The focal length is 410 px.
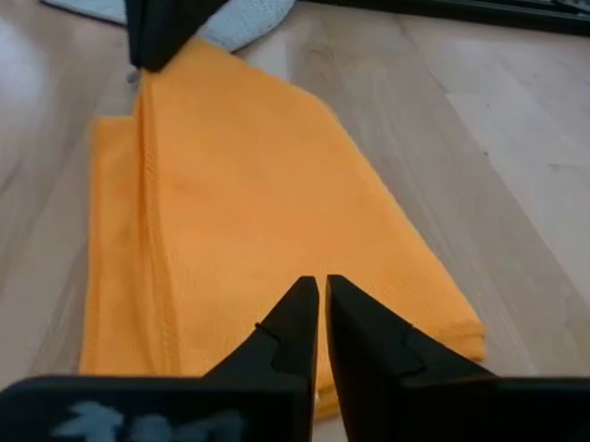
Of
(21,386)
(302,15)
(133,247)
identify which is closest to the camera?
(21,386)

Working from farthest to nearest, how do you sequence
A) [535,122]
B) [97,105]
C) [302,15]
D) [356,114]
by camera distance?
1. [302,15]
2. [535,122]
3. [356,114]
4. [97,105]

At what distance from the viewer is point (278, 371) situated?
59mm

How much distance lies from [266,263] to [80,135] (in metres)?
0.157

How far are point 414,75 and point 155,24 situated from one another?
0.890ft

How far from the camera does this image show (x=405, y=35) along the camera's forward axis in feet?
1.514

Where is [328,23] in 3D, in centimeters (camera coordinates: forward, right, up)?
(45.5, 3.7, 22.1)

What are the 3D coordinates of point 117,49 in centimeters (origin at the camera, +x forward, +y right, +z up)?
(33.8, -15.1, 14.6)

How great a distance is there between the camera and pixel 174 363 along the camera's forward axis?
5.58 inches

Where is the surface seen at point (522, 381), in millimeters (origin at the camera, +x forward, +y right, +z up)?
(36, 20, -14)

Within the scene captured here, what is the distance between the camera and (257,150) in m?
0.234

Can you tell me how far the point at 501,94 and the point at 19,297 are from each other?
1.354 ft

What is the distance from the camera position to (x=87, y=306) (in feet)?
0.545

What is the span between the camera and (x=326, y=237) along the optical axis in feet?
0.651

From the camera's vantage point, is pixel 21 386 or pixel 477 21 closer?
pixel 21 386

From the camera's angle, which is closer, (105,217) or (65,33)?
(105,217)

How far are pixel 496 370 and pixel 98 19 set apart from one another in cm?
42.3

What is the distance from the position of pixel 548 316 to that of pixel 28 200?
27.3 centimetres

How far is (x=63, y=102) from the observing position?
27.2cm

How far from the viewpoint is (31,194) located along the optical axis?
0.209 metres

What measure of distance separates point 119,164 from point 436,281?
178 mm

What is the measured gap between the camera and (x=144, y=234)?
18.4 centimetres

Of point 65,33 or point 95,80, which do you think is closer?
point 95,80
